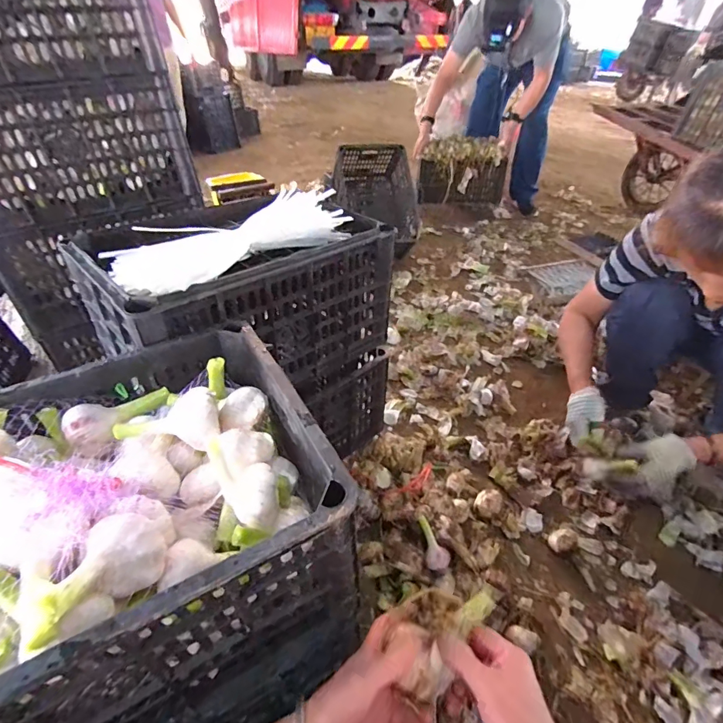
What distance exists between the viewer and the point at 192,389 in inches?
16.38

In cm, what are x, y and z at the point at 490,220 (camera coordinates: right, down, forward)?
(62.5, -68.5, 202.2)

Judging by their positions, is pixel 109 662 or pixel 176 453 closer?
pixel 109 662

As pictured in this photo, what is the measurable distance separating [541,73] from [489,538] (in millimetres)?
1850

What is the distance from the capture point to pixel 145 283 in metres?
0.493

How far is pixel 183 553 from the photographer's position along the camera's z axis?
349 mm

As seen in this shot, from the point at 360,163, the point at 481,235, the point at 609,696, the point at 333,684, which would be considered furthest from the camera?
the point at 481,235

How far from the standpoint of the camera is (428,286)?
1618mm

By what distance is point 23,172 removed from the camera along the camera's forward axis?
0.777 meters

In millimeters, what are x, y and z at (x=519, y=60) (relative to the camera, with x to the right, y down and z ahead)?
(670, -1280, 1766)

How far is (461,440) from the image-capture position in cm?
103.4

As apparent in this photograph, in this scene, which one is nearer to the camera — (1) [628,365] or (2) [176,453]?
(2) [176,453]

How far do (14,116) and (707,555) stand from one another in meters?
1.507

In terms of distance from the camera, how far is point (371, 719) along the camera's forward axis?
353 mm

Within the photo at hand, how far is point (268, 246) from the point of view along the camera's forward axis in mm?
616

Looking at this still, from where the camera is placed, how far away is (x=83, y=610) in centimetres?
27.3

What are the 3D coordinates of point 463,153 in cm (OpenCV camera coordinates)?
(44.1, -90.2, 180.6)

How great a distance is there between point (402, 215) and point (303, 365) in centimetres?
137.2

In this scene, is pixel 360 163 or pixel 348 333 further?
pixel 360 163

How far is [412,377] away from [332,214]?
2.122ft

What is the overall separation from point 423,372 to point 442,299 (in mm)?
369

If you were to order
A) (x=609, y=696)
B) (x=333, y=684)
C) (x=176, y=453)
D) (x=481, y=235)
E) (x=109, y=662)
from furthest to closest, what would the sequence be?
1. (x=481, y=235)
2. (x=609, y=696)
3. (x=176, y=453)
4. (x=333, y=684)
5. (x=109, y=662)

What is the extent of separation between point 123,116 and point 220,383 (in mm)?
663
